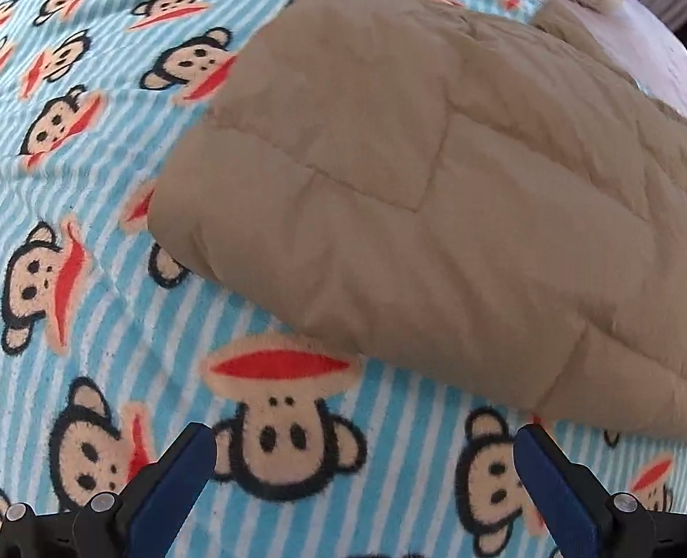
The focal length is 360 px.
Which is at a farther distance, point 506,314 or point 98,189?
point 98,189

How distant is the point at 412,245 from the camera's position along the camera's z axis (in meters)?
0.143

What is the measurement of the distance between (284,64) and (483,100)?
105mm

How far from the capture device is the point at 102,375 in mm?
138

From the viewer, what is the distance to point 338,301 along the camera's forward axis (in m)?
0.140

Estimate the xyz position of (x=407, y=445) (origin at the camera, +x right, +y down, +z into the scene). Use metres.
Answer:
(0.029, 0.076, 0.150)

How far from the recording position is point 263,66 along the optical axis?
0.528 feet

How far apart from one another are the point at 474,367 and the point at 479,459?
0.052m

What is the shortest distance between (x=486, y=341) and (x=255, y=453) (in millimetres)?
111

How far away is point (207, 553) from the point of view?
119mm

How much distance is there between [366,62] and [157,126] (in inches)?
4.87

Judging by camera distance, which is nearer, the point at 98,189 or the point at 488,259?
the point at 488,259

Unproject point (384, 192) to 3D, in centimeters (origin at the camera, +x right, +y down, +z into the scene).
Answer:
(1.7, -3.7, 14.9)

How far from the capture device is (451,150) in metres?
0.156

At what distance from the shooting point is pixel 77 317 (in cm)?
14.3

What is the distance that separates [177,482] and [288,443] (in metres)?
0.075

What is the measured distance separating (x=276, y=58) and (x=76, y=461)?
22.4 cm

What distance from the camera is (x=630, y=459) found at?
0.167 metres

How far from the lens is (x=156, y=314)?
15.3cm

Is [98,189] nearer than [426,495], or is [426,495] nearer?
[426,495]

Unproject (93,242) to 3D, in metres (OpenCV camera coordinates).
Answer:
(-0.131, -0.023, 0.155)
